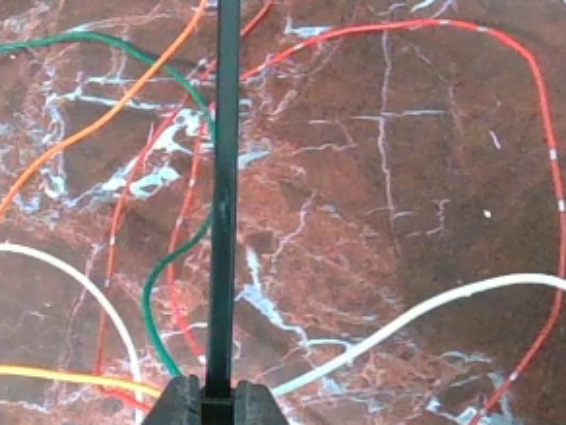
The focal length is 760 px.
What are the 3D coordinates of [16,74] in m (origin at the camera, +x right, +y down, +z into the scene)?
(-0.105, -0.054, 0.300)

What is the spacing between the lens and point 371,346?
24.0 cm

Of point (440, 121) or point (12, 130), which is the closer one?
point (440, 121)

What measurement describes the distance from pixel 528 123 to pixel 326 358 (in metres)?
0.096

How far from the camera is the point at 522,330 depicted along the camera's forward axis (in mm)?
230

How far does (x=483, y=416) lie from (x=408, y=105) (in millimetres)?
101

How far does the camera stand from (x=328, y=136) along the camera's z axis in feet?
0.853

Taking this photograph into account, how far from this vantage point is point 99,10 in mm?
296

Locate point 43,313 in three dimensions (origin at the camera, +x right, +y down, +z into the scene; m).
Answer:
(-0.088, 0.037, 0.273)

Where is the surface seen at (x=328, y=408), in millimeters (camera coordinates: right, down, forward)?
(14, 62, 238)

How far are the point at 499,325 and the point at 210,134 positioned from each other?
0.382 feet

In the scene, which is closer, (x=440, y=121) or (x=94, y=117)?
(x=440, y=121)

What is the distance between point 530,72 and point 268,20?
0.295 ft

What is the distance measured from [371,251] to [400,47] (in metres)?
0.068

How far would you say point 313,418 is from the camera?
239 millimetres

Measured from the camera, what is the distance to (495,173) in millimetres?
243

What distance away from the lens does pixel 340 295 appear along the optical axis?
0.246 metres

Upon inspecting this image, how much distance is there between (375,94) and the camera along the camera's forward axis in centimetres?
25.9

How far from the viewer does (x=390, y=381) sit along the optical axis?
0.236 metres

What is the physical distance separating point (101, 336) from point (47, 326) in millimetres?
23

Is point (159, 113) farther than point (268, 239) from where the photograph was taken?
Yes

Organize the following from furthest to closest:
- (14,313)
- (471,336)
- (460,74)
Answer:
(14,313), (460,74), (471,336)

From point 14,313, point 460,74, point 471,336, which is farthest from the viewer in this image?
point 14,313
